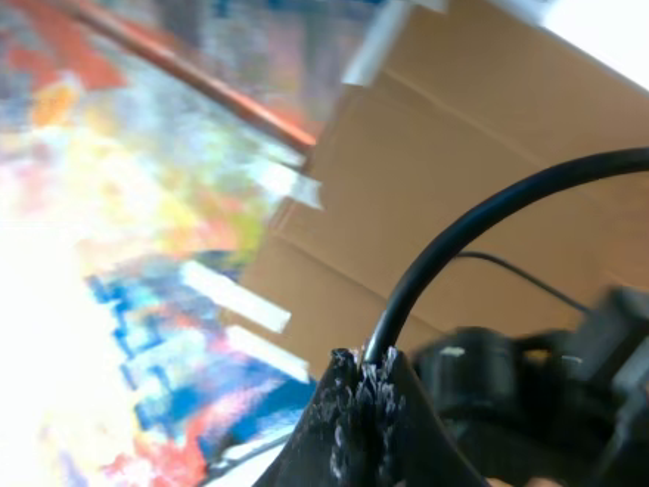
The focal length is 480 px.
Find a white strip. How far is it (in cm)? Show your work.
Position in the image: (213, 285)
Edge pixels: (183, 269), (284, 325)
Span in pixels = sqrt((284 - 183)^2 + (325 - 269)^2) = 115 px
Physical span ≈ 23.5 cm
Distance from the camera = focal length * physical span / span in pixels = 480 * 23.5 / 115 = 98.1 cm
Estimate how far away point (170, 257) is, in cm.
97.6
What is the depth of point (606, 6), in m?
0.75
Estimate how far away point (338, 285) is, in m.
0.96
